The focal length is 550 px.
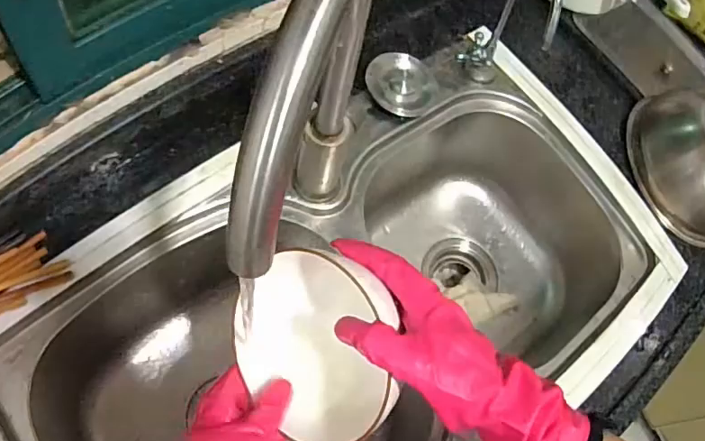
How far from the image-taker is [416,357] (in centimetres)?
33.1

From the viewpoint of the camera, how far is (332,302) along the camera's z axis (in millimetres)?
478

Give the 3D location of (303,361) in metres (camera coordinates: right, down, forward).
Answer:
(-0.040, 0.119, 0.454)

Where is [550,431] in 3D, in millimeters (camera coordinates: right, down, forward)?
(128, 126, 313)

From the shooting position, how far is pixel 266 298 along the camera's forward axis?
448 millimetres

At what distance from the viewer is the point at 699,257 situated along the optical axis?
0.624 m

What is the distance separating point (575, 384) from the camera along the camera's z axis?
517 millimetres

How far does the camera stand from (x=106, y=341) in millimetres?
606

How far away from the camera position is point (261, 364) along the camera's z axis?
0.440 meters

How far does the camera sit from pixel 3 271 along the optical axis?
1.503 ft

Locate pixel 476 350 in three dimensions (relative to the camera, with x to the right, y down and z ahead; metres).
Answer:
(0.082, 0.081, 0.343)

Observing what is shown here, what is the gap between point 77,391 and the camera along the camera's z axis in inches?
22.26

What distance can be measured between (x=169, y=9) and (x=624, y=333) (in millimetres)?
579
